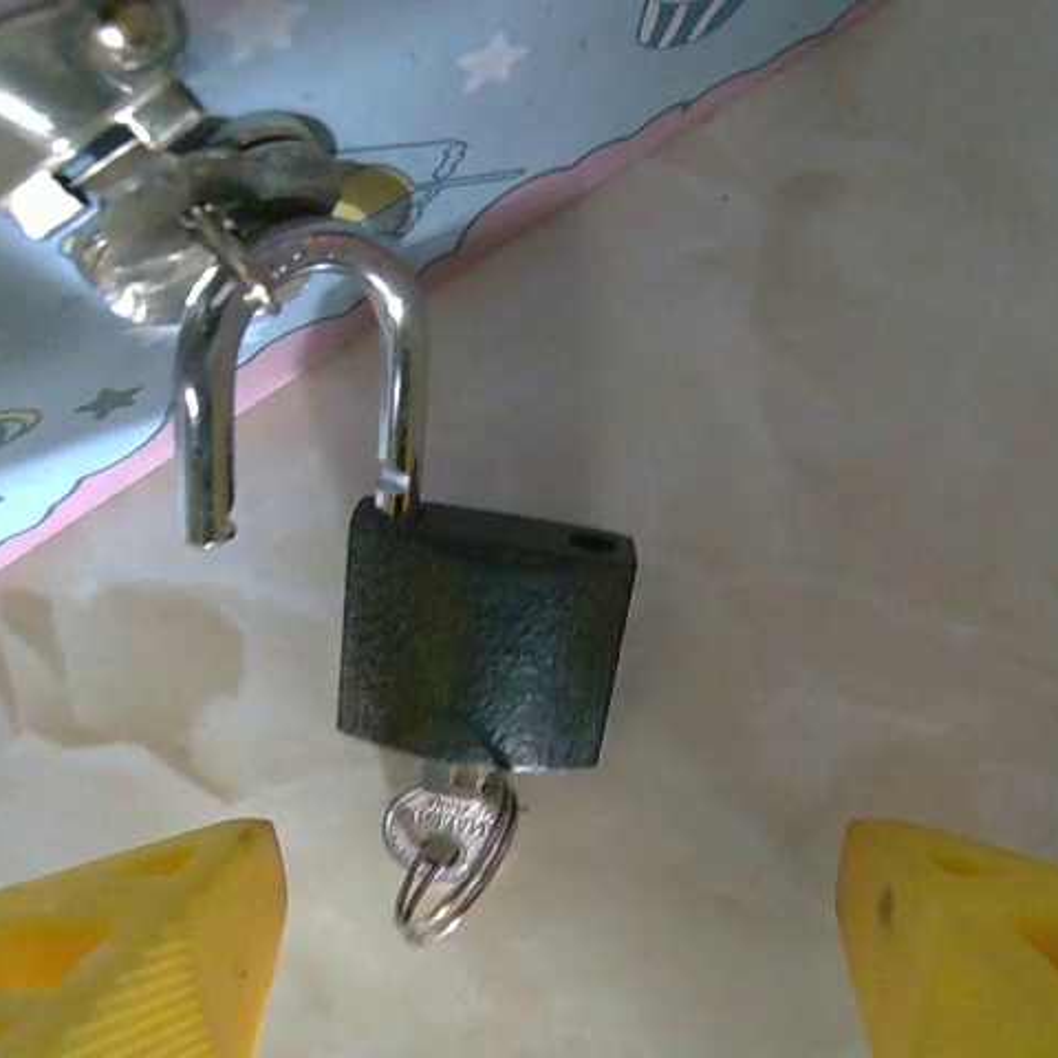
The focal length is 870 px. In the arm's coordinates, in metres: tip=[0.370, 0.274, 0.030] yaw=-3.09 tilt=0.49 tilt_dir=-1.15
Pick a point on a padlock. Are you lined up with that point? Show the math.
Padlock: pixel (490, 627)
Spot straight below the gripper: (588, 812)
Gap right in the picture ≈ -0.008 m
Gap up in the picture ≈ 0.026 m
Picture right, in the arm's axes = (cos(yaw), sin(yaw)) = (cos(-3.09), sin(-3.09)) = (-0.999, -0.052)
Picture up, in the arm's axes = (-sin(yaw), cos(yaw)) = (0.052, -0.999)
Move = gap right × picture right + gap up × picture up = -0.008 × (-0.999, -0.052) + 0.026 × (0.052, -0.999) = (0.009, -0.026) m
Target = tip + move = (0.370, 0.274) + (0.009, -0.026) = (0.379, 0.248) m
Length of the move = √(0.009² + (-0.026)²) = 0.028 m
Lined up (within 0.02 m)? 0.028 ≥ 0.02, so no
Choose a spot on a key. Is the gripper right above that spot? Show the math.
Key: pixel (441, 821)
Spot straight below the gripper: (588, 812)
Gap right in the picture ≈ -0.017 m
Gap up in the picture ≈ 0.001 m
Picture right, in the arm's axes = (cos(yaw), sin(yaw)) = (cos(-3.09), sin(-3.09)) = (-0.999, -0.052)
Picture up, in the arm's axes = (-sin(yaw), cos(yaw)) = (0.052, -0.999)
Move = gap right × picture right + gap up × picture up = -0.017 × (-0.999, -0.052) + 0.001 × (0.052, -0.999) = (0.017, 0.000) m
Target = tip + move = (0.370, 0.274) + (0.017, 0.000) = (0.387, 0.274) m
Length of the move = √(0.017² + 0.000²) = 0.017 m
Lined up (within 0.02 m)? 0.017 < 0.02, so yes
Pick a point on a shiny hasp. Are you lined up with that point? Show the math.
Shiny hasp: pixel (49, 100)
Spot straight below the gripper: (588, 812)
Gap right in the picture ≈ -0.025 m
Gap up in the picture ≈ 0.063 m
Picture right, in the arm's axes = (cos(yaw), sin(yaw)) = (cos(-3.09), sin(-3.09)) = (-0.999, -0.052)
Picture up, in the arm's axes = (-sin(yaw), cos(yaw)) = (0.052, -0.999)
Move = gap right × picture right + gap up × picture up = -0.025 × (-0.999, -0.052) + 0.063 × (0.052, -0.999) = (0.028, -0.062) m
Target = tip + move = (0.370, 0.274) + (0.028, -0.062) = (0.398, 0.212) m
Length of the move = √(0.028² + (-0.062)²) = 0.068 m
Lined up (within 0.02 m)? 0.068 ≥ 0.02, so no
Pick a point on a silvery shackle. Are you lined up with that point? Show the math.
Silvery shackle: pixel (397, 375)
Spot straight below the gripper: (588, 812)
Gap right in the picture ≈ -0.016 m
Gap up in the picture ≈ 0.053 m
Picture right, in the arm's axes = (cos(yaw), sin(yaw)) = (cos(-3.09), sin(-3.09)) = (-0.999, -0.052)
Picture up, in the arm's axes = (-sin(yaw), cos(yaw)) = (0.052, -0.999)
Move = gap right × picture right + gap up × picture up = -0.016 × (-0.999, -0.052) + 0.053 × (0.052, -0.999) = (0.019, -0.052) m
Target = tip + move = (0.370, 0.274) + (0.019, -0.052) = (0.389, 0.222) m
Length of the move = √(0.019² + (-0.052)²) = 0.055 m
Lined up (within 0.02 m)? 0.055 ≥ 0.02, so no
